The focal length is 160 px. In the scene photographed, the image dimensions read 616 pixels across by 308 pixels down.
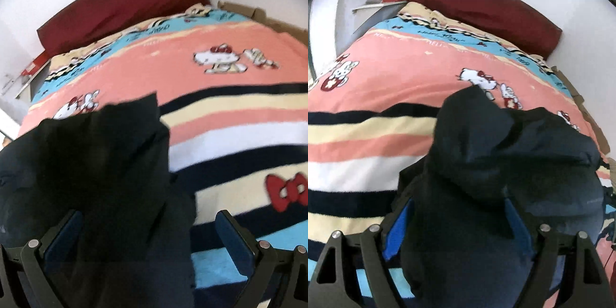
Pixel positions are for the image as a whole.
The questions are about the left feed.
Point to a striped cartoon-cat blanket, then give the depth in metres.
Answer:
[259,148], 0.192 metres

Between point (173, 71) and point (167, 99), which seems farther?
point (173, 71)

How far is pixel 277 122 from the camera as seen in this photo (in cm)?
20.1

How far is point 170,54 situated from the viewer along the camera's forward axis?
0.47 metres

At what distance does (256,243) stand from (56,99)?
2.763ft

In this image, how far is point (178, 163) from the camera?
23.8cm

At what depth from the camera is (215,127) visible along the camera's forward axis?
0.24 meters

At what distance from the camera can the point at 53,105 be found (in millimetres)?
603

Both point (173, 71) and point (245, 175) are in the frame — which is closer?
point (245, 175)

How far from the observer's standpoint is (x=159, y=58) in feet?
1.55

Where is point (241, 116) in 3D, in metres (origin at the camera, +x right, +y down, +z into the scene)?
(0.150, -0.068, 0.236)

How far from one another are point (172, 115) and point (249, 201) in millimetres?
208

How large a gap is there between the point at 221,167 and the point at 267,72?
31.3cm

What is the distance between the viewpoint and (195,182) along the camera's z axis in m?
0.21

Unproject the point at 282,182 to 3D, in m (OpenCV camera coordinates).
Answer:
(0.170, 0.034, 0.153)

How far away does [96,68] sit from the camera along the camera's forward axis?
25.11 inches

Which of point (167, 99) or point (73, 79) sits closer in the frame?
point (167, 99)

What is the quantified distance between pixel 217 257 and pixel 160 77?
42.2cm
